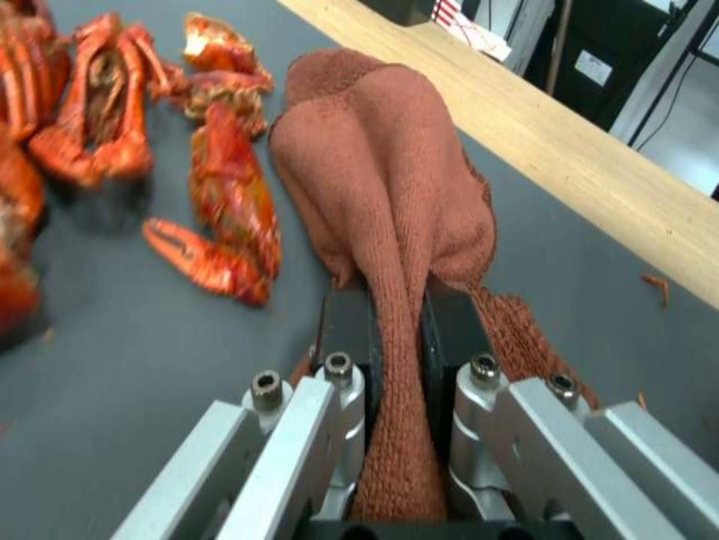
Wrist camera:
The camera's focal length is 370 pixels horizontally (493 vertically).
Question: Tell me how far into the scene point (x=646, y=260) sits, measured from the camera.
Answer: 0.267 m.

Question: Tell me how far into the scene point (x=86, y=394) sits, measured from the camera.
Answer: 0.098 m.

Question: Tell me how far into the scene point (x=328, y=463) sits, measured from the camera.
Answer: 0.076 m.

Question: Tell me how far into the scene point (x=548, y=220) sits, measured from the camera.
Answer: 0.249 m.

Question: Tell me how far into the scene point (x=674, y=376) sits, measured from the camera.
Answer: 0.189 m.

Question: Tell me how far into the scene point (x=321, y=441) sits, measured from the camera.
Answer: 0.070 m.

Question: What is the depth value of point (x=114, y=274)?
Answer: 0.121 m.

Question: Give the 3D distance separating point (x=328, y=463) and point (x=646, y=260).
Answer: 0.292 m.

